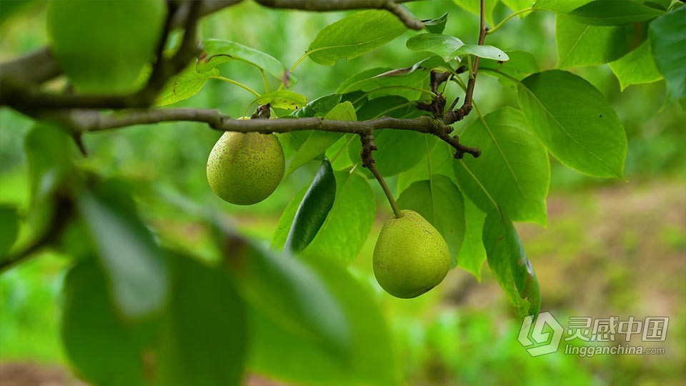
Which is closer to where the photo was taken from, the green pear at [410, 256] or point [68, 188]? Point [68, 188].
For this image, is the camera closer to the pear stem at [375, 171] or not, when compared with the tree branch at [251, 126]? No.
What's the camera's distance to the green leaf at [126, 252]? 20 inches.
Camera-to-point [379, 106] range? 37 inches.
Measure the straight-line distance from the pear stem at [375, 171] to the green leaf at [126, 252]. 14 inches.
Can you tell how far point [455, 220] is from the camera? 38 inches.
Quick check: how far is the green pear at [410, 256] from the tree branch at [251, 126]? 9 inches.
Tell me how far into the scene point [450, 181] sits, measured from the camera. 38 inches.
